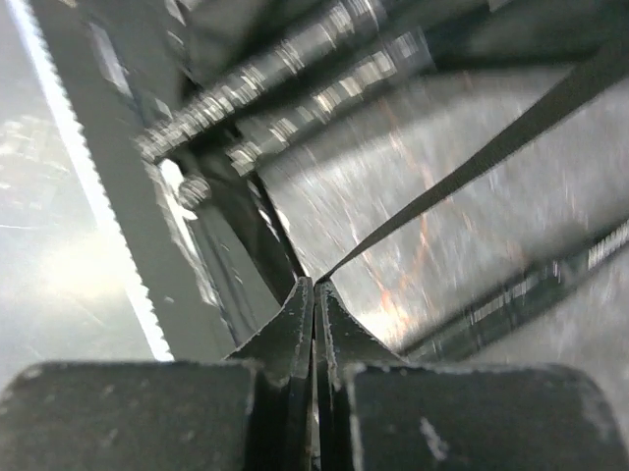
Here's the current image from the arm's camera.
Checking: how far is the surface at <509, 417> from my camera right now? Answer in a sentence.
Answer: The z-distance from the camera to the surface at <509, 417> is 31 millimeters.
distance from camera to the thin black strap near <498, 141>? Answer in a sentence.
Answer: The estimated depth of the thin black strap near <498, 141> from the camera is 244 millimeters.
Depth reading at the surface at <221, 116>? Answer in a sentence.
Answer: The range from the camera to the surface at <221, 116> is 285 millimeters.
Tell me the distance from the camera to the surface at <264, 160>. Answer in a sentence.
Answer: The surface at <264, 160> is at a depth of 287 millimeters.
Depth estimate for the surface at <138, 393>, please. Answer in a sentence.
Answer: The estimated depth of the surface at <138, 393> from the camera is 32 millimeters.
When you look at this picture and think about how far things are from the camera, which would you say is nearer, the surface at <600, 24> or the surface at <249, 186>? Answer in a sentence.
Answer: Measured from the camera, the closer of the surface at <600, 24> and the surface at <249, 186> is the surface at <600, 24>.
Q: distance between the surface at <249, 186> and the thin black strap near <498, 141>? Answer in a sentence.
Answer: Measured in 3D, the distance from the surface at <249, 186> to the thin black strap near <498, 141> is 159 millimeters.
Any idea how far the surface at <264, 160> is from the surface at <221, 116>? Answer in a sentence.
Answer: The distance from the surface at <264, 160> to the surface at <221, 116> is 41 millimeters.
